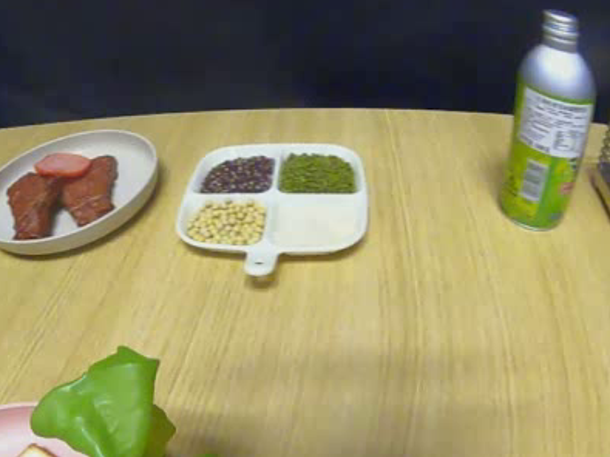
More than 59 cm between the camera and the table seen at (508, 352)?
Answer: no
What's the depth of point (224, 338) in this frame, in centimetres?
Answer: 34.4
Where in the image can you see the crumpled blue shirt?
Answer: no crumpled blue shirt in view
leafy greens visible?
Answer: yes
